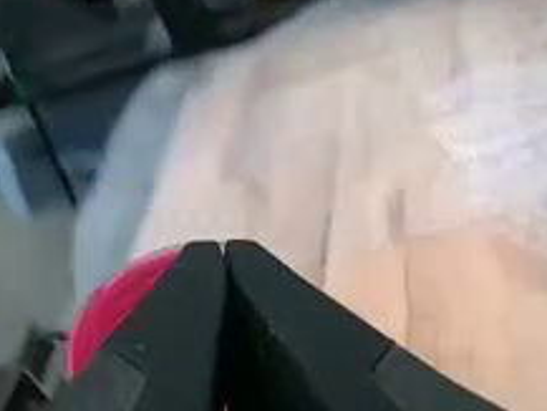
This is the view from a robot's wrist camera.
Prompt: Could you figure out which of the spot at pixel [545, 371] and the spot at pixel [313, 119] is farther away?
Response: Comparing the spot at pixel [313, 119] and the spot at pixel [545, 371], the more distant object is the spot at pixel [313, 119].

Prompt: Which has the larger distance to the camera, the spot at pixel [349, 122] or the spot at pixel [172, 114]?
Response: Between the spot at pixel [349, 122] and the spot at pixel [172, 114], the more distant from the lens is the spot at pixel [172, 114].

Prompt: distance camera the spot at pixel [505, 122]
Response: From the viewpoint of this photo, the spot at pixel [505, 122] is 51.3cm away.

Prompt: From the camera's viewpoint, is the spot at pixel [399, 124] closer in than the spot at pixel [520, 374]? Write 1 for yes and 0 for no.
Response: 0

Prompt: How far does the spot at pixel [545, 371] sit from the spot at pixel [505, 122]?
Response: Taking depth into account, the spot at pixel [505, 122] and the spot at pixel [545, 371] are 18.8cm apart.

